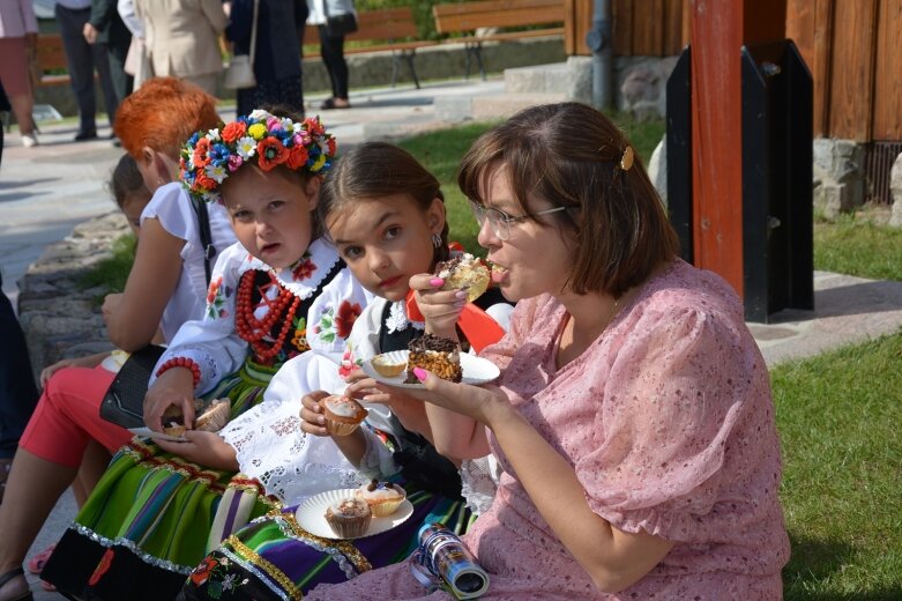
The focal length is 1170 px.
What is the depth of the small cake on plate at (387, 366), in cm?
233.8
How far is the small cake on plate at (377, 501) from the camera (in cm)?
261.7
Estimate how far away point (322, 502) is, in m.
2.61
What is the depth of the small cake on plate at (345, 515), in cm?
252.7
